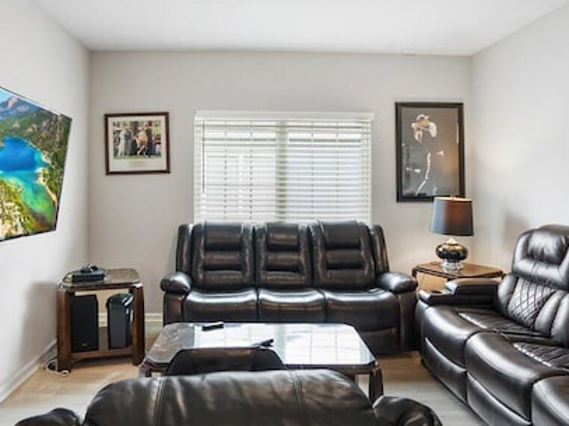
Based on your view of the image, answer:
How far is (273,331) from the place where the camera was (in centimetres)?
272

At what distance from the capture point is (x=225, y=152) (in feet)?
14.2

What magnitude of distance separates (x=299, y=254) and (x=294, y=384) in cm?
317

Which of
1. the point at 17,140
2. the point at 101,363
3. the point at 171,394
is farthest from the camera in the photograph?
the point at 101,363

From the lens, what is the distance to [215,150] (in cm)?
432

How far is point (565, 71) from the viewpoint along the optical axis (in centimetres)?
333

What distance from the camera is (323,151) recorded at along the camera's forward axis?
4.44 metres

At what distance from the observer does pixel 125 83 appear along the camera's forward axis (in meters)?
4.18

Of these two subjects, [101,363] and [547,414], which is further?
[101,363]

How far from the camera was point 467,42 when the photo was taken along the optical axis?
13.6ft

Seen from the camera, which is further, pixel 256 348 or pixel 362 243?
pixel 362 243

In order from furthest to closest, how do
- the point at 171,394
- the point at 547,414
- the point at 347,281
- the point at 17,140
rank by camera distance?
the point at 347,281
the point at 17,140
the point at 547,414
the point at 171,394

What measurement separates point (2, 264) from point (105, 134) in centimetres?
186

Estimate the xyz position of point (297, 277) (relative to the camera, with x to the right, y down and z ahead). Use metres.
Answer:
(0.10, 0.57, 3.92)

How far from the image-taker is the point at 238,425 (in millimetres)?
737

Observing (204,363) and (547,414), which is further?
(547,414)

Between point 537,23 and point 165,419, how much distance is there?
4099mm

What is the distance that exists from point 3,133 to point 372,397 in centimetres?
237

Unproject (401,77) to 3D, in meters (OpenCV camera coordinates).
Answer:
(1.19, -1.40, 4.48)

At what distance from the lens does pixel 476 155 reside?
4.55m

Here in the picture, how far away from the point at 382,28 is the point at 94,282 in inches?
125

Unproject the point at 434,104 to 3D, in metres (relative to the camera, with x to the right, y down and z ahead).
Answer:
(1.52, -1.13, 4.51)

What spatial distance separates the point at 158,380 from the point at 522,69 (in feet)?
13.3
